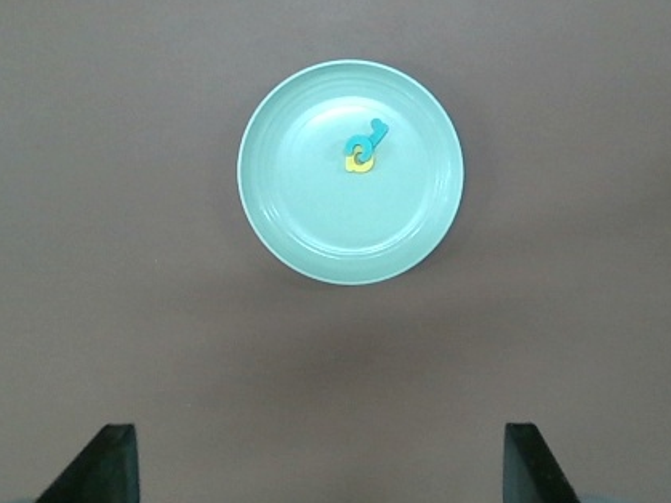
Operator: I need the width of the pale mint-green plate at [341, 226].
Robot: 19.8 cm
